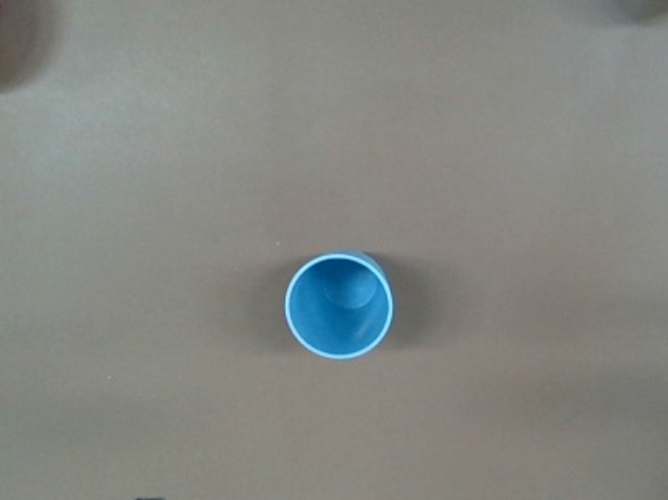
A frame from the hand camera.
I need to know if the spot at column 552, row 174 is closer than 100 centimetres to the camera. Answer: yes
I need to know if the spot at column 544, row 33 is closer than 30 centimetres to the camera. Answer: no
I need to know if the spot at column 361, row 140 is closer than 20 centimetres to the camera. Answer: no
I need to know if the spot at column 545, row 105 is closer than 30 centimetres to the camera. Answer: no
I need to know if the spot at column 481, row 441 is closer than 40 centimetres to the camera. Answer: no
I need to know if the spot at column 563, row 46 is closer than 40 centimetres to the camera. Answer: no
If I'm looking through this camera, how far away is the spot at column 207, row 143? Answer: Around 56.5 centimetres.
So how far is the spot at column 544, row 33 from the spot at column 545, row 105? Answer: Somewhere around 5.9 centimetres.
